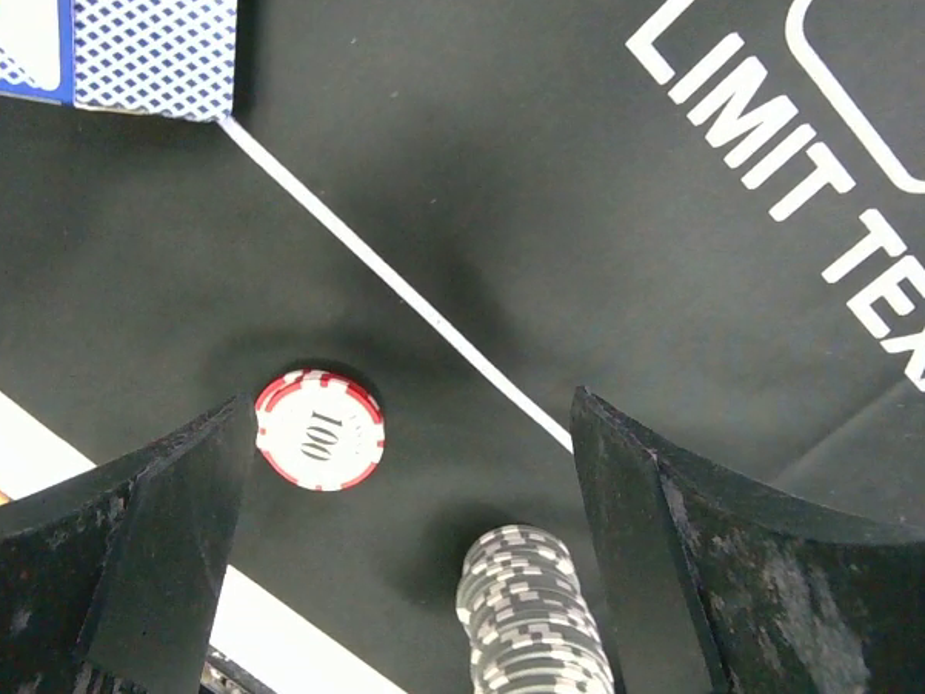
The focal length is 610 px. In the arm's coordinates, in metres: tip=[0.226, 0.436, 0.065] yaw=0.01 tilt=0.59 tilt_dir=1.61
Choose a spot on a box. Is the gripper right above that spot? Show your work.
Box: pixel (119, 33)
Going straight down, the gripper lands at: (420, 348)
Gap right in the image ≈ -0.073 m
Gap up in the image ≈ 0.091 m
Image right, in the arm's axes = (cos(yaw), sin(yaw)) = (cos(0.01), sin(0.01)) = (1.000, 0.010)
Image up, in the arm's axes = (-sin(yaw), cos(yaw)) = (-0.010, 1.000)
Move = gap right × image right + gap up × image up = -0.073 × (1.000, 0.010) + 0.091 × (-0.010, 1.000) = (-0.074, 0.090) m
Goal = tip + move = (0.226, 0.436) + (-0.074, 0.090) = (0.152, 0.526) m
Length of the move = √((-0.074)² + 0.090²) = 0.117 m
Lined up (within 0.02 m)? 0.117 ≥ 0.02, so no
